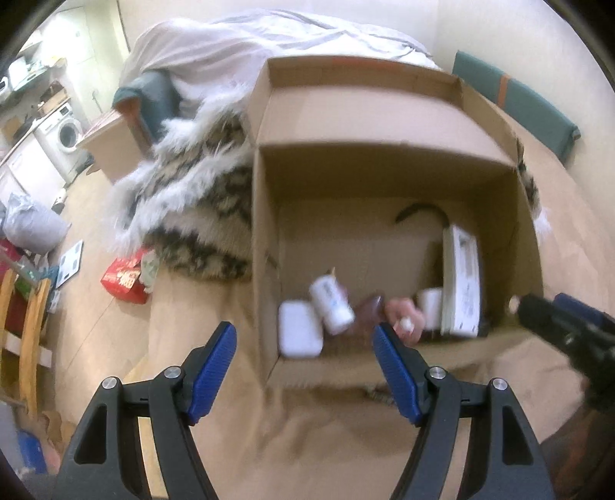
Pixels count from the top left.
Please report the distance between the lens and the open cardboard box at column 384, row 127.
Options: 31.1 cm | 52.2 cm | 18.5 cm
18.5 cm
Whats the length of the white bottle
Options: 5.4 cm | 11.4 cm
5.4 cm
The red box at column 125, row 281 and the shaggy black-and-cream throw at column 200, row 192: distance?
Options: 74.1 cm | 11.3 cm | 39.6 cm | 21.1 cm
74.1 cm
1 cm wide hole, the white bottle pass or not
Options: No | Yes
No
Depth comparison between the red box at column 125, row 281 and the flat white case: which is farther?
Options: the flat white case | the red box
the red box
